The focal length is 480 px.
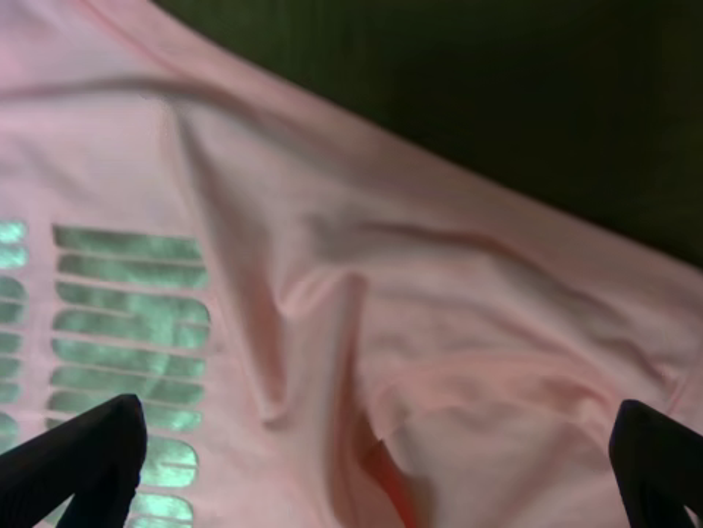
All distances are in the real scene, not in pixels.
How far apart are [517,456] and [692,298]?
84 millimetres

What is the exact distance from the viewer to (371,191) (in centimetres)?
17.2

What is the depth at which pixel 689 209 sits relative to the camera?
0.161m

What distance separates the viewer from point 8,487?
0.064 metres

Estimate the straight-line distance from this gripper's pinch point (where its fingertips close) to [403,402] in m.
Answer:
0.083

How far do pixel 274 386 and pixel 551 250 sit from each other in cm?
11.3

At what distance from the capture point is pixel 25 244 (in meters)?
0.188

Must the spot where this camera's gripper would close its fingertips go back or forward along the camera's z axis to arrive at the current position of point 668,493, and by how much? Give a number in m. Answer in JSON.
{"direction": "back", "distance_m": 0.019}

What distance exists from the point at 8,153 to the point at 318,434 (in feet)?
0.520

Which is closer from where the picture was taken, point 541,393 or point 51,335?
point 541,393

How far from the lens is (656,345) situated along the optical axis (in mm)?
163

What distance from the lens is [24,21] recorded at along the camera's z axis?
0.592ft

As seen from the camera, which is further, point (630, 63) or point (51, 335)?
point (51, 335)

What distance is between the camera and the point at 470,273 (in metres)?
0.167

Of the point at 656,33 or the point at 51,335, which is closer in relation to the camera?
the point at 656,33

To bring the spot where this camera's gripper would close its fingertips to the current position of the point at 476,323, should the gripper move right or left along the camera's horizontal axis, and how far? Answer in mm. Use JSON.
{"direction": "right", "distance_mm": 40}

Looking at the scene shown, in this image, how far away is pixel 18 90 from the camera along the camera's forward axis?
0.601ft

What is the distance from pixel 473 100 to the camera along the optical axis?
6.57 inches

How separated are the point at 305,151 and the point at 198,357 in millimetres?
87

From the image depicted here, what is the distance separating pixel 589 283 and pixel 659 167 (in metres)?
0.048

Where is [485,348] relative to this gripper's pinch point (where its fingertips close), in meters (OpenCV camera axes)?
(0.043, -0.004, 0.074)

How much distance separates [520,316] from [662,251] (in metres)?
0.056

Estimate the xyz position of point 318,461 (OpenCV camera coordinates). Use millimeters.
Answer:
(-12, 74, 178)

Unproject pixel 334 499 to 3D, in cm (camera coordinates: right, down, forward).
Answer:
(-0.6, 8.7, 17.6)

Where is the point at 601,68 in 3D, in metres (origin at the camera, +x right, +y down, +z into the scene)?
(0.088, -0.069, 0.161)
